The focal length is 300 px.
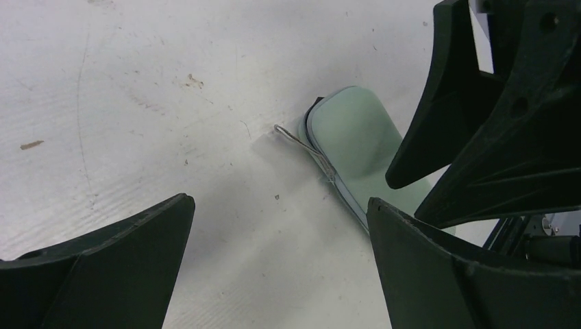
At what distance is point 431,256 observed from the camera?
81 mm

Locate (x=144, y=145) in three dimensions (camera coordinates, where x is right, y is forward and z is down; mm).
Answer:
(-113, 231, -18)

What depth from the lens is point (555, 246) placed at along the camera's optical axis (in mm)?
410

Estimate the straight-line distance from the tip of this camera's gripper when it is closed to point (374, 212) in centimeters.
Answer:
4.6

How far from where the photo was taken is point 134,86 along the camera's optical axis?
0.779 feet

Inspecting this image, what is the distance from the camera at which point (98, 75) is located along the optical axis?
0.226 meters

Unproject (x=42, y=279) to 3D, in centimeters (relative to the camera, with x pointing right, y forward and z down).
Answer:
(-5.1, 6.0, 2.3)

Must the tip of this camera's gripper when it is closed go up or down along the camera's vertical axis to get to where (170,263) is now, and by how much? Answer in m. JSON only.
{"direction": "down", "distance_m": 0.023}

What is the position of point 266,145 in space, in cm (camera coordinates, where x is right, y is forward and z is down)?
(-2.1, 28.4, -2.2)

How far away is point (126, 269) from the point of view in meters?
0.091

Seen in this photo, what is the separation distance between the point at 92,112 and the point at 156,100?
0.155 ft

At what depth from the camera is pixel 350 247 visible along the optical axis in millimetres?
304

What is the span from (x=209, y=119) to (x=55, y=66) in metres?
0.116

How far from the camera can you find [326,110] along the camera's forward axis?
26.9 centimetres

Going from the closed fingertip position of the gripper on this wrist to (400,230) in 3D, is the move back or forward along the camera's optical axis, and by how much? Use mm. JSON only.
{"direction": "back", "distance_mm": 46}

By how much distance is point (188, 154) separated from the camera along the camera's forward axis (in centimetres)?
24.6

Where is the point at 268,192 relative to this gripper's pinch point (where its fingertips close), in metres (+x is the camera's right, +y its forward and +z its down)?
(-0.014, 0.124, 0.005)

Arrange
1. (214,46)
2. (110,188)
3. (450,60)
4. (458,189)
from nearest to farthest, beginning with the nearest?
(458,189) < (450,60) < (110,188) < (214,46)

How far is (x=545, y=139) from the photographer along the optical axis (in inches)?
5.53

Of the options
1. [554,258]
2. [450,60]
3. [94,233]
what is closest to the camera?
[94,233]

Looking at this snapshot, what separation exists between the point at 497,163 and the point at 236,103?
211 mm

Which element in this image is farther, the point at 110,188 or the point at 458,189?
the point at 110,188

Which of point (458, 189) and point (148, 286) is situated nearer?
point (148, 286)

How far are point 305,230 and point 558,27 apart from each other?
223 mm

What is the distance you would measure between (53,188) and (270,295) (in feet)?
0.591

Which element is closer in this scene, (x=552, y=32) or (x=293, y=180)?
(x=552, y=32)

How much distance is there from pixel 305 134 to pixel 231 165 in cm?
7.9
